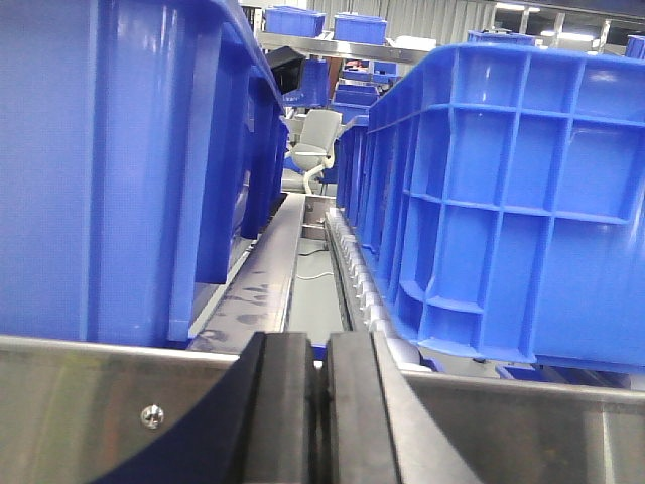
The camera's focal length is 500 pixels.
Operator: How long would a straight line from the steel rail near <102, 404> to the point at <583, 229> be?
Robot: About 0.235 metres.
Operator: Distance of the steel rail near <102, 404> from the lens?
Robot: About 0.195 metres.
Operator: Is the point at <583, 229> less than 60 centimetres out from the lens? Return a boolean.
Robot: True
